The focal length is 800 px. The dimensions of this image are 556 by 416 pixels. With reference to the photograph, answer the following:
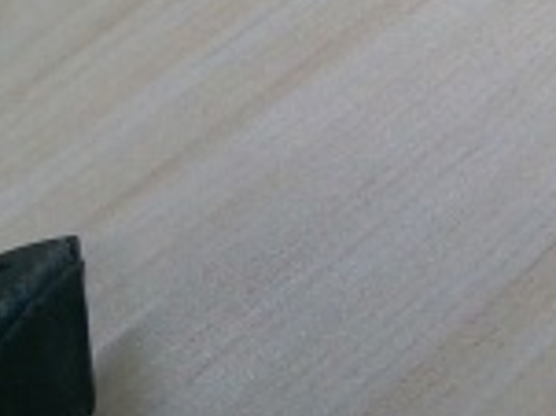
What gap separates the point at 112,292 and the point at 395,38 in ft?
0.250

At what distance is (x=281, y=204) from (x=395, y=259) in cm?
2.4

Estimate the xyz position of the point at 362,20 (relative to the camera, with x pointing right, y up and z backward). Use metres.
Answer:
(0.018, 0.039, -0.168)

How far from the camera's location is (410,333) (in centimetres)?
13.6

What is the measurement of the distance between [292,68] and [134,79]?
3.2cm

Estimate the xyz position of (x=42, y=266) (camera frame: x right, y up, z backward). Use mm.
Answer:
(-26, -7, -92)

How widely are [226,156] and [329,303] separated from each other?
0.119 feet

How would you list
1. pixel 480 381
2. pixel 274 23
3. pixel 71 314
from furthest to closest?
pixel 274 23 > pixel 480 381 > pixel 71 314

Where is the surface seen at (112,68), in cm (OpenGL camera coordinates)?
(-3.3, 2.8, -16.7)

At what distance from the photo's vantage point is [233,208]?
150 mm

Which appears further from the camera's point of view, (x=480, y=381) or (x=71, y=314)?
(x=480, y=381)

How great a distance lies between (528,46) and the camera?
6.34 inches

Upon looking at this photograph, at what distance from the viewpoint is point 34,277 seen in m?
0.090

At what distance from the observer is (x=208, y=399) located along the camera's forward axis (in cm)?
13.4

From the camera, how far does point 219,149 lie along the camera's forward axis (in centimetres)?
15.6

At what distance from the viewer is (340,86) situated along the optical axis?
160 millimetres

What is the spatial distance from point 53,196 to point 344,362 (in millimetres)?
63

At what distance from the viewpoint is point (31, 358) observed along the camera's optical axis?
86mm

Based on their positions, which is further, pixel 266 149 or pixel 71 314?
pixel 266 149

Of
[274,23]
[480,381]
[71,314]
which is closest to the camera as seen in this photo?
[71,314]

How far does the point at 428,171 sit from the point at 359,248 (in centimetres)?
2.1

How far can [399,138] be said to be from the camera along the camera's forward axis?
154 millimetres
